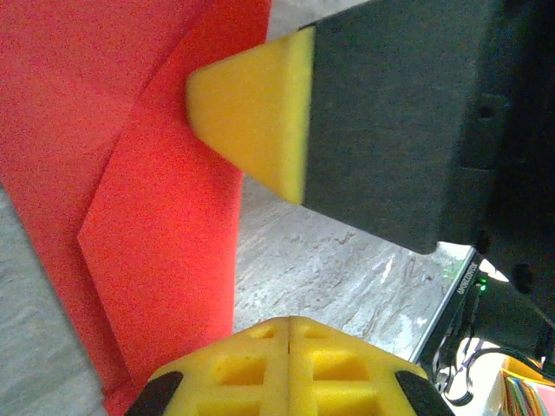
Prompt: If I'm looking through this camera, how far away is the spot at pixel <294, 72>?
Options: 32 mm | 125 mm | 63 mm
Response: 63 mm

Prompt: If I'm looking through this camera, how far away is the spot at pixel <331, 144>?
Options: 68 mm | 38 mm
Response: 68 mm

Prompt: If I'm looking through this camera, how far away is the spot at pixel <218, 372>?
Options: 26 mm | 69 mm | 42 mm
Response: 69 mm

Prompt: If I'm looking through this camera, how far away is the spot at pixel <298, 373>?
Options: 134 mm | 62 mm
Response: 62 mm

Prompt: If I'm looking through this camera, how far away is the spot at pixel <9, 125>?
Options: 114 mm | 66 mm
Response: 66 mm

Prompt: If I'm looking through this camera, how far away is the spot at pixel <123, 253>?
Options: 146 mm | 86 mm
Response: 86 mm

